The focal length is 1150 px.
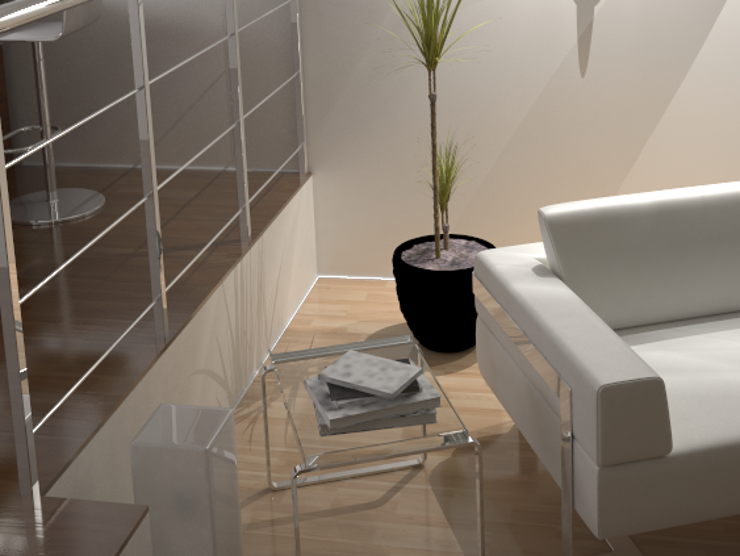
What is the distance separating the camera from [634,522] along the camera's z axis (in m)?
2.84

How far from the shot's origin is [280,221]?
429cm

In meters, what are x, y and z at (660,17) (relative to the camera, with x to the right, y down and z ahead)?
(1.08, -0.95, 4.16)

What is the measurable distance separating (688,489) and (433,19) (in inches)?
71.1

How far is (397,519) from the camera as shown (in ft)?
10.8

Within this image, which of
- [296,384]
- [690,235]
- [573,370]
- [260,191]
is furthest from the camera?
[260,191]

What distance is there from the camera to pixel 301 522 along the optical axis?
130 inches

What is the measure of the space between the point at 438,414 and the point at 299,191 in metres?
1.74

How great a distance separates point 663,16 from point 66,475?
266cm

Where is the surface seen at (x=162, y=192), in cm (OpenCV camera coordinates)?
(-81, -33, 452)

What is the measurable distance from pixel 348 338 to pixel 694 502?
1709 millimetres

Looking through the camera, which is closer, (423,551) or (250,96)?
(423,551)

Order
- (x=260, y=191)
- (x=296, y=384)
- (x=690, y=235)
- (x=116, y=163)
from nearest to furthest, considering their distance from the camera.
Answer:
(x=296, y=384), (x=690, y=235), (x=260, y=191), (x=116, y=163)

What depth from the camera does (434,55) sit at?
382 cm

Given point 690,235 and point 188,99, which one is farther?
point 188,99

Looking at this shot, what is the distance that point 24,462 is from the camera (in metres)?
2.60

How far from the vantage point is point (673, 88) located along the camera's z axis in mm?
4257

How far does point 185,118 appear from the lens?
4.71m

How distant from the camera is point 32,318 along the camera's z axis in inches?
137

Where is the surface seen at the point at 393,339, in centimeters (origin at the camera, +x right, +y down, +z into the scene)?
(7, 17, 336)

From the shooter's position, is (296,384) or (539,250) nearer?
(296,384)

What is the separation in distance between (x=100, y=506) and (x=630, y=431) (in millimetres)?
1177

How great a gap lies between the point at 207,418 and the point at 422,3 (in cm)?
163
